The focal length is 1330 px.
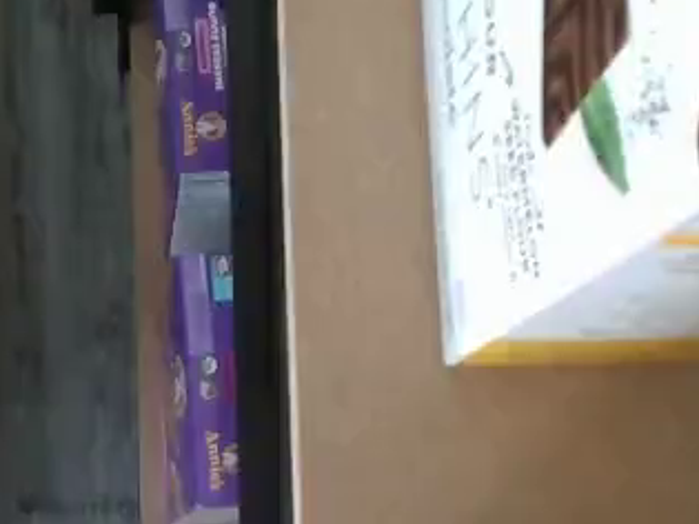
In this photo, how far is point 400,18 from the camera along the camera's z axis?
273 mm

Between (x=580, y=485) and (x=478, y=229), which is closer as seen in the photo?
(x=478, y=229)

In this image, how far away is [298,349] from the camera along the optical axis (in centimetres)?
25.3

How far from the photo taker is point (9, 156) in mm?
992

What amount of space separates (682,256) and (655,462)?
93mm

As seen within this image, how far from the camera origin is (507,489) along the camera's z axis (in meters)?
0.252

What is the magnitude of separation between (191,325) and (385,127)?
0.448m

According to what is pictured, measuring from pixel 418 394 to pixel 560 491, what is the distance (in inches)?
1.28

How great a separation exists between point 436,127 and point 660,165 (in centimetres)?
10.1

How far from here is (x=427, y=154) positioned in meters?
0.267

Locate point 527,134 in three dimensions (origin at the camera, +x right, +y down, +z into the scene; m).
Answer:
(0.026, -0.019, 0.204)

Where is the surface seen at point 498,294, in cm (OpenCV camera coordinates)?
(2.4, 0.5, 22.2)

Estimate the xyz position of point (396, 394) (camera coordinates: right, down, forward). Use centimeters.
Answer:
(0.9, 2.5, 25.3)

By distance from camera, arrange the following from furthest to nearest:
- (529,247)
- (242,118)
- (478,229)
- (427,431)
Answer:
(242,118)
(427,431)
(478,229)
(529,247)

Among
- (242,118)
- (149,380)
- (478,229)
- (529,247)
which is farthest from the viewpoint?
(149,380)

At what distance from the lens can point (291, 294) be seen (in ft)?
0.839

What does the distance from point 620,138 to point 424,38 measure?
10.5 centimetres

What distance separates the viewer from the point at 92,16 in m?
1.032

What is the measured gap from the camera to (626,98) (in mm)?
168

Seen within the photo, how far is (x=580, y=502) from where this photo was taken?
0.830 feet

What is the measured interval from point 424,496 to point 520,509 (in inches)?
0.72

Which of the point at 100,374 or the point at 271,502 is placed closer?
the point at 271,502

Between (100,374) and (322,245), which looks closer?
(322,245)
